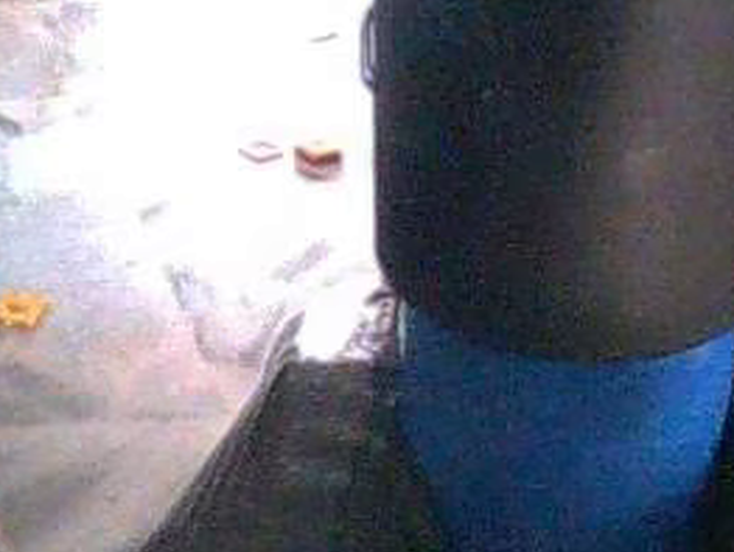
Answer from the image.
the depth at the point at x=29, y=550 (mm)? 1207 mm.
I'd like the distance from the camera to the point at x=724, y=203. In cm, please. 6.1 cm.
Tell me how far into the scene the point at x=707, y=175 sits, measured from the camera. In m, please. 0.060 m.
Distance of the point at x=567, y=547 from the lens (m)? 0.070 m.
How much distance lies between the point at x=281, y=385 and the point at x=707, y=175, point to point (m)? 0.032 m.
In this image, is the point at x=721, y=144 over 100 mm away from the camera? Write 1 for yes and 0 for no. 0
